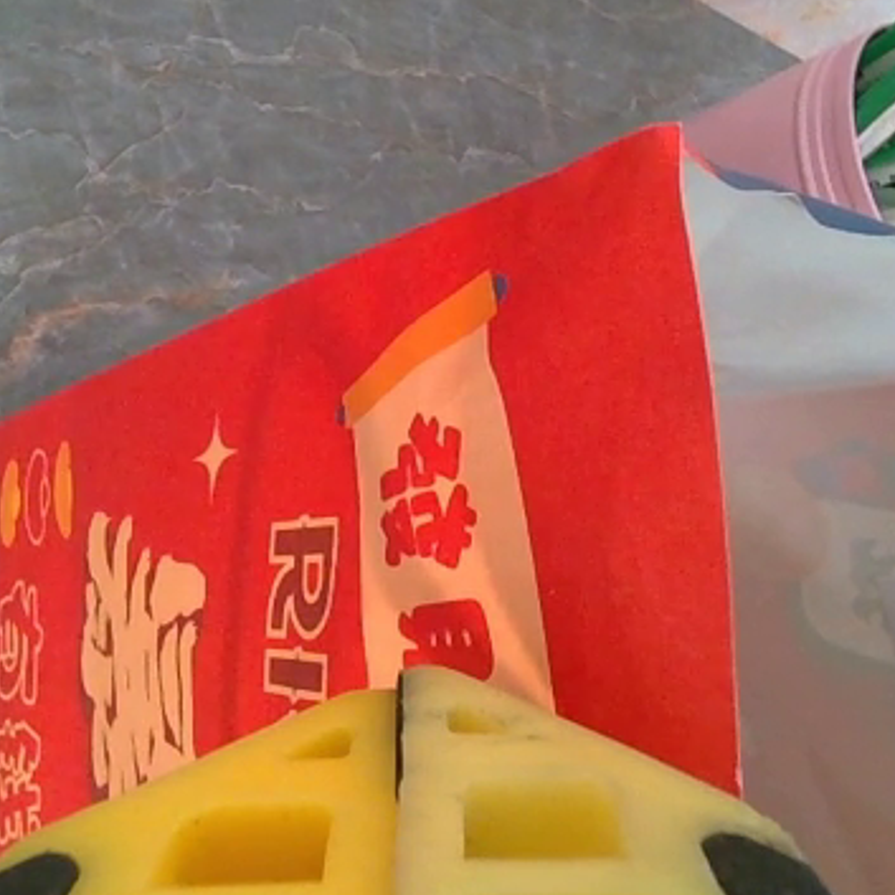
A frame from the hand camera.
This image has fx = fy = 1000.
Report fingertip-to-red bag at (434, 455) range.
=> 3.1 cm
